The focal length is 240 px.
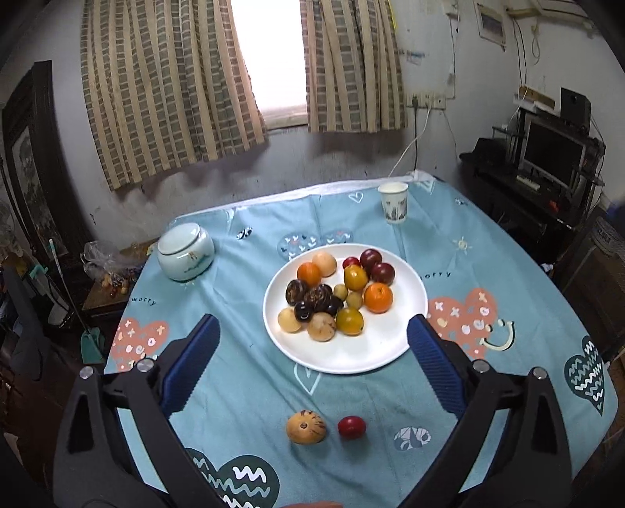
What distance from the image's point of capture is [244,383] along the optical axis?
0.946ft

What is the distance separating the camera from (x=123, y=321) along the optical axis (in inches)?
14.45

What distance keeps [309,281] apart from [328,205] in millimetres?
293

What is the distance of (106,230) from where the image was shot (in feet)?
3.557

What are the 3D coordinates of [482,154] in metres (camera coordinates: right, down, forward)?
(0.890, -0.490, 0.954)

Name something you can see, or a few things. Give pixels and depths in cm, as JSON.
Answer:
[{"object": "white paper cup", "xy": [393, 202], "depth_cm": 50.8}, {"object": "round white plate", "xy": [352, 352], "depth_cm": 30.8}, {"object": "small red fruit", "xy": [352, 427], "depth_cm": 21.3}, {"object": "pale green lidded ceramic jar", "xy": [186, 252], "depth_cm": 43.8}]

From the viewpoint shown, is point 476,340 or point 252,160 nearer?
point 476,340

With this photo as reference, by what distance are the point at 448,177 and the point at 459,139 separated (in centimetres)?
25.2

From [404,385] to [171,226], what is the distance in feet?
2.386

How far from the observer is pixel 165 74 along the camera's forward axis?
2.133ft

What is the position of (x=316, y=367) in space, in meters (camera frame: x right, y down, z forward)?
(0.005, 0.147, 0.270)

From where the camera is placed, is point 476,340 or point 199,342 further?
point 476,340

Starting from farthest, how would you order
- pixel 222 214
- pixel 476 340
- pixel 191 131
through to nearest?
pixel 191 131 → pixel 222 214 → pixel 476 340

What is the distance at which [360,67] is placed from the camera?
0.736 meters

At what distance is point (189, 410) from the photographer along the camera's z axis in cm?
24.9

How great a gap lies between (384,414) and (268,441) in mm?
148

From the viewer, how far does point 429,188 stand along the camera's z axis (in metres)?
0.641

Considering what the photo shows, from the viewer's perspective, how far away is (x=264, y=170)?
3.623ft
